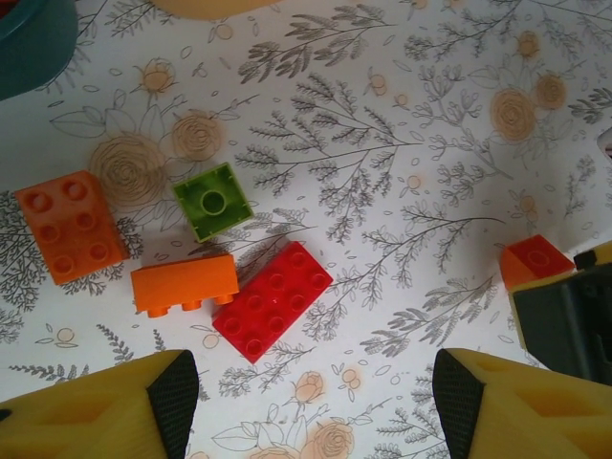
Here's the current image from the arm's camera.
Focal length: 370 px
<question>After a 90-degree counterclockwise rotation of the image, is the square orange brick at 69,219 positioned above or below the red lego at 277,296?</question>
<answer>Below</answer>
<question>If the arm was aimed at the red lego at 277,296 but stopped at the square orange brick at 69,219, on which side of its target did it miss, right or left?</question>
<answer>Left</answer>
